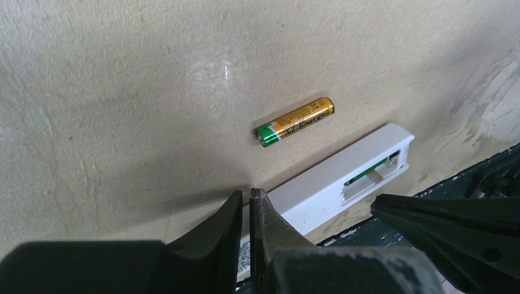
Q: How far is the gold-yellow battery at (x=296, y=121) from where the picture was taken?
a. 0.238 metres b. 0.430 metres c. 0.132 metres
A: c
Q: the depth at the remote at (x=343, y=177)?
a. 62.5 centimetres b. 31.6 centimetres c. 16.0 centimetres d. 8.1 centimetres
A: c
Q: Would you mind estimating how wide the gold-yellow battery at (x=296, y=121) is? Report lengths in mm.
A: 10 millimetres
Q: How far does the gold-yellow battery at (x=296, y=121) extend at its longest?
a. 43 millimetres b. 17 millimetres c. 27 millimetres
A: a
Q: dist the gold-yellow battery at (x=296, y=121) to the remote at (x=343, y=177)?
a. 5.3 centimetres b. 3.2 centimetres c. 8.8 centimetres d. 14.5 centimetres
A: a
